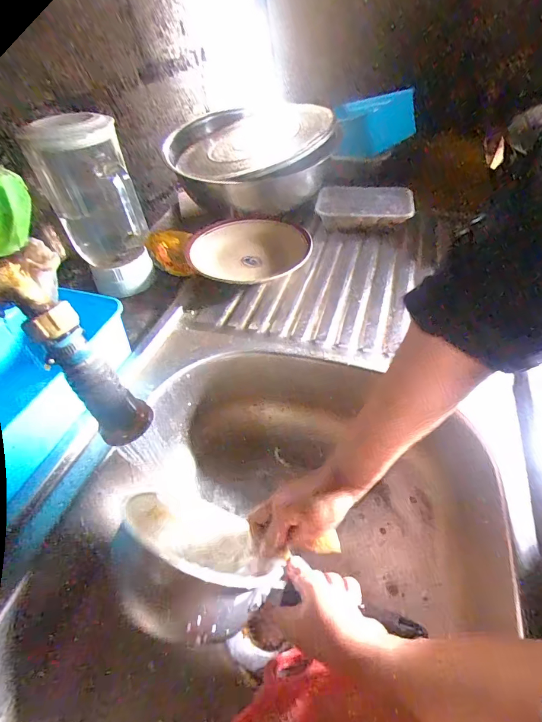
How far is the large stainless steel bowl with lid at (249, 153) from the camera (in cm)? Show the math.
Opposite edges: (164, 157), (336, 136)
Physical size ≈ 34.6 cm
Size in pixels = √((336 - 164)² + (157 - 136)²) = 173 px
Focal length ≈ 390 px
Distance from the camera = focal length × physical size / size in pixels = 390 × 34.6 / 173 = 78.0 cm
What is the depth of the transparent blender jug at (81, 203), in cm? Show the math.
Opposite edges: (56, 114), (144, 290)
Physical size ≈ 29.0 cm
Size in pixels = √((144 - 56)² + (290 - 114)²) = 197 px
Distance from the camera = focal length × physical size / size in pixels = 390 × 29.0 / 197 = 57.4 cm
